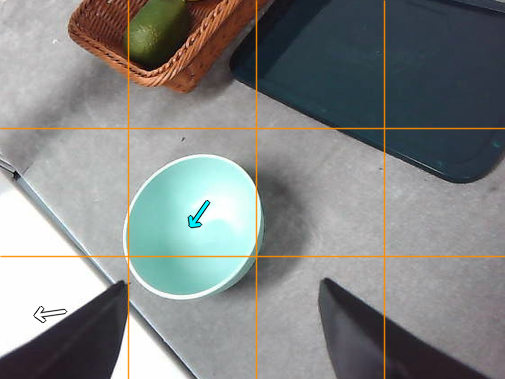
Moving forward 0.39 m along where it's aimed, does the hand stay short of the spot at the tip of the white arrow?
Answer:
No
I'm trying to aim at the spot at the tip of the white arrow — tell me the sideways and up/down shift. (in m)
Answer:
0.186 m to the left and 0.187 m down
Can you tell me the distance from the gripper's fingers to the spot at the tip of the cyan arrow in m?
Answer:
0.255 m
